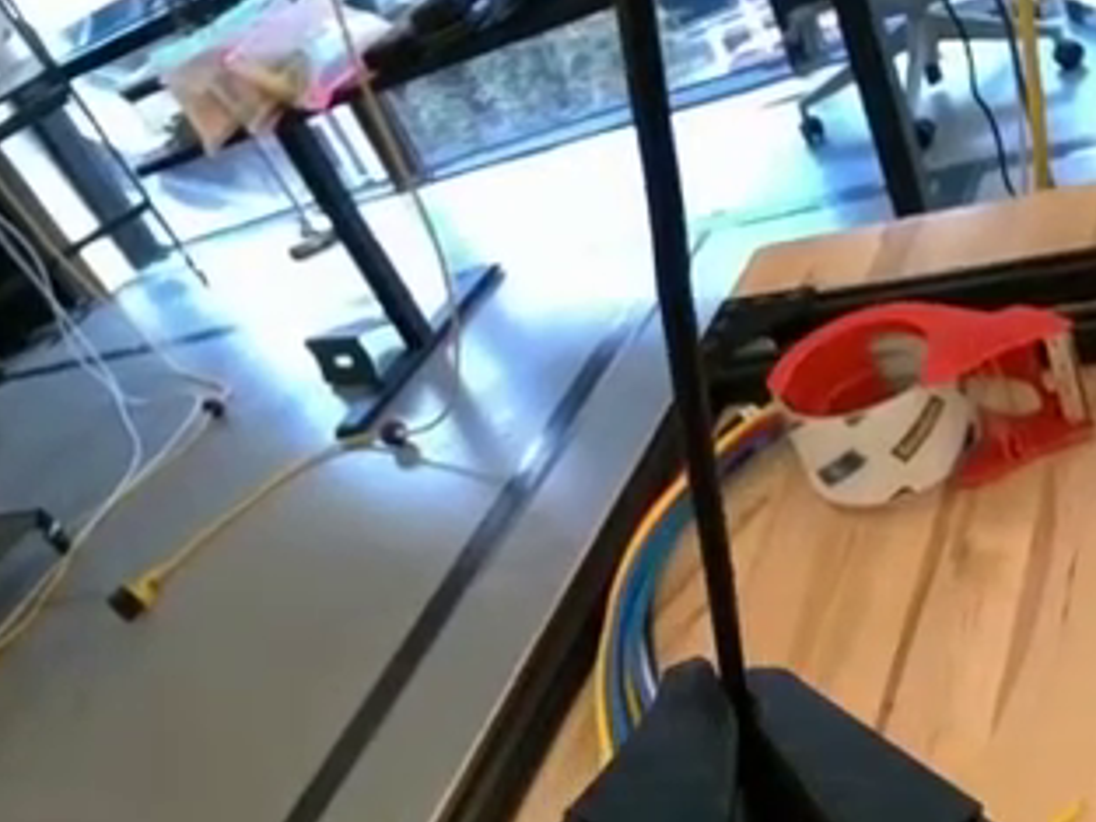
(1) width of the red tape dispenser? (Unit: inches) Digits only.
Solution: 3.3
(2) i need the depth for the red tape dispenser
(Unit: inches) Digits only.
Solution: 19.2
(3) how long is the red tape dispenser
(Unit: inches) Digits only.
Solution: 4.9
